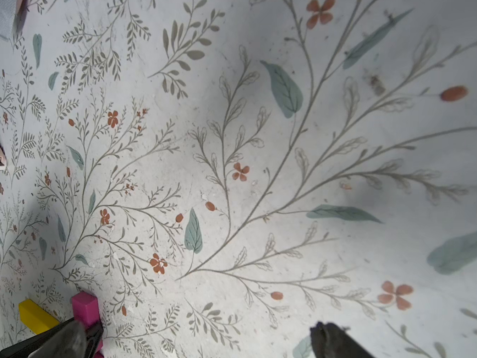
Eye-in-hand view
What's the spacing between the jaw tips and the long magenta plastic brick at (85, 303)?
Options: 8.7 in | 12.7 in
8.7 in
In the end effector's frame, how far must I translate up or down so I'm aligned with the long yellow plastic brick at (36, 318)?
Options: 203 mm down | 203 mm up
203 mm down
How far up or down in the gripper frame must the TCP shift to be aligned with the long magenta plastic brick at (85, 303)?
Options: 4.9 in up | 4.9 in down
4.9 in down
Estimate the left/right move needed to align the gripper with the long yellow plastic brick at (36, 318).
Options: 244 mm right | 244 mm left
244 mm left
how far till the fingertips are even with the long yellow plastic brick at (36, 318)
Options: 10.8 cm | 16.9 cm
16.9 cm
